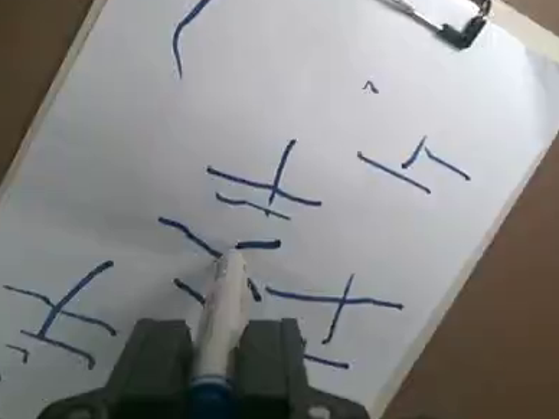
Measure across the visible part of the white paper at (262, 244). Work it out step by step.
Actual size ≈ 21.7 cm
Endpoints: (50, 109), (422, 346)
Size in pixels = √((422 - 50)² + (346 - 109)²) = 441 px
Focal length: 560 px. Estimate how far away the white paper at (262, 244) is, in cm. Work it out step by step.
Depth = focal length · actual size / size in pixels = 560 · 21.7 / 441 = 27.6 cm
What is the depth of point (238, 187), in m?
0.266
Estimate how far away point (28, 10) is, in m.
0.249
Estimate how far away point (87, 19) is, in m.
0.250
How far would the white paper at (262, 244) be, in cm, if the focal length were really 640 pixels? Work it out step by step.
Depth = focal length · actual size / size in pixels = 640 · 21.7 / 441 = 31.5 cm
